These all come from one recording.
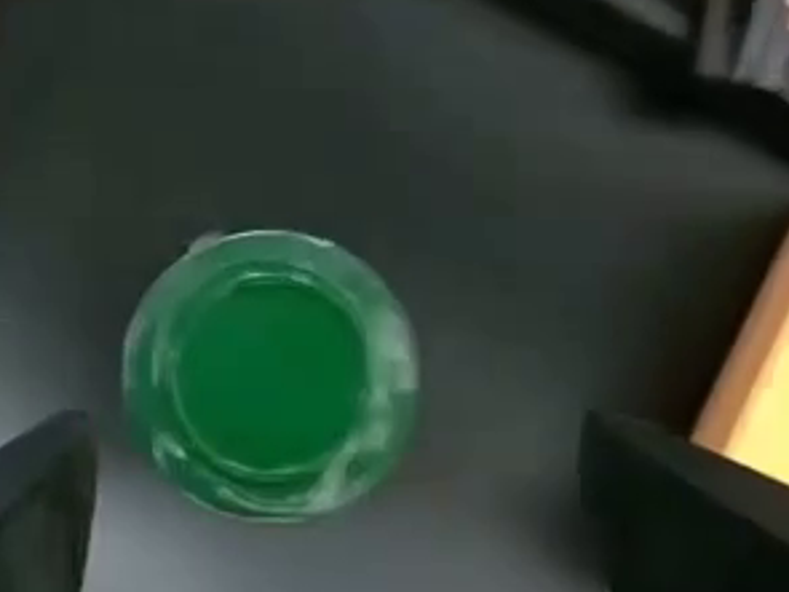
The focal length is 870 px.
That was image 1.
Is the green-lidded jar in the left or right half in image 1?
left
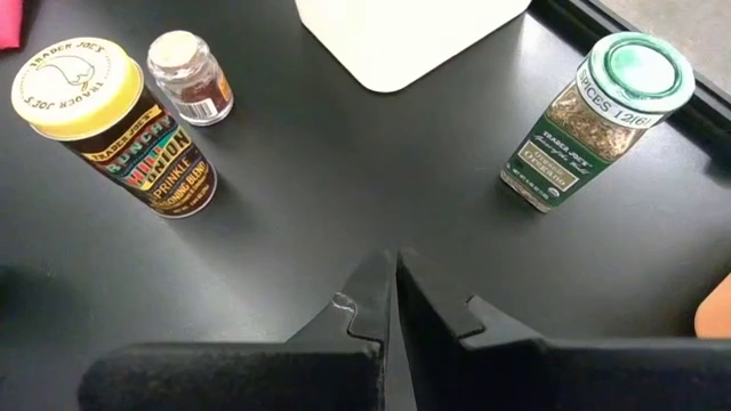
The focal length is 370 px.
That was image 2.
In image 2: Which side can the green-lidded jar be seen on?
right
